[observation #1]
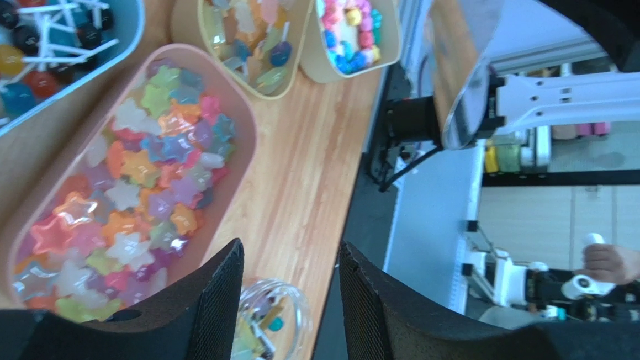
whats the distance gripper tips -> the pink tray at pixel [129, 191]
5.1 inches from the fingertips.
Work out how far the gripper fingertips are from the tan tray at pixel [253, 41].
approx 9.1 inches
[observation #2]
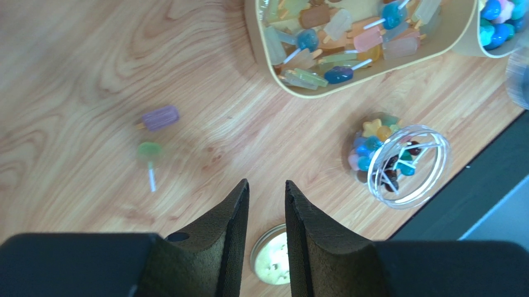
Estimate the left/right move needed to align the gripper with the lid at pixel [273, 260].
Looks like 0.3 inches to the right.
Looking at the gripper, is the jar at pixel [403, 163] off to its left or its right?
Hmm, right.
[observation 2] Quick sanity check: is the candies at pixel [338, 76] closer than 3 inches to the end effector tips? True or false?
False
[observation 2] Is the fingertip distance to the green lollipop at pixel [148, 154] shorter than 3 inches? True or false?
False
